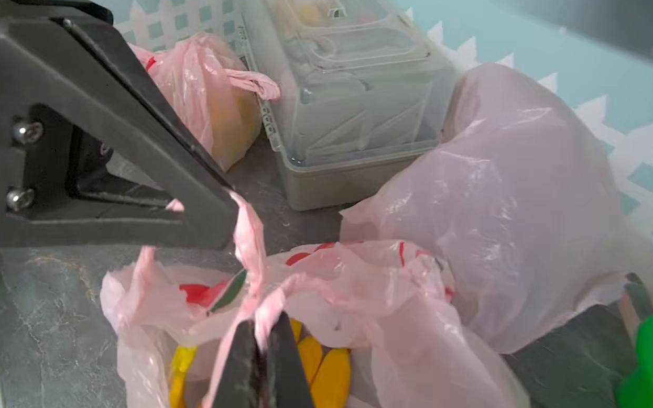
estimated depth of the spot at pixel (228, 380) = 7.5 cm
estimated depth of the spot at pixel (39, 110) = 8.4 cm
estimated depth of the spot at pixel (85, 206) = 10.6 cm
